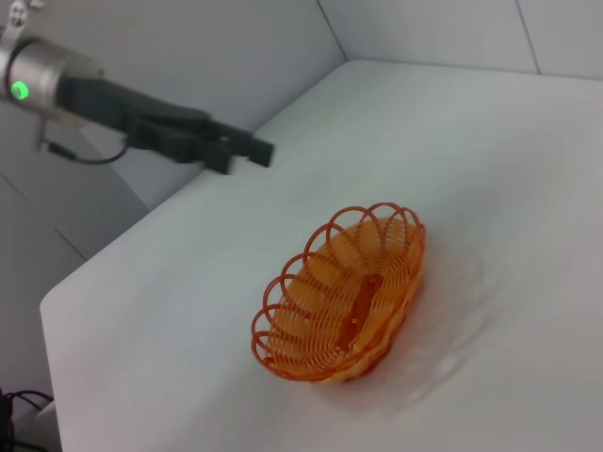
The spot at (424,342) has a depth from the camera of 0.484 m.
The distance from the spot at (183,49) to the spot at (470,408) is 0.742 m.
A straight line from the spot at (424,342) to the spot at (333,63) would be 0.722 m long.
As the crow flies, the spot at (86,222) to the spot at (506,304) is 1.138 m.
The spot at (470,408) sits 0.419 m from the camera.
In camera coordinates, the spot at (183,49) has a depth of 0.937 m.
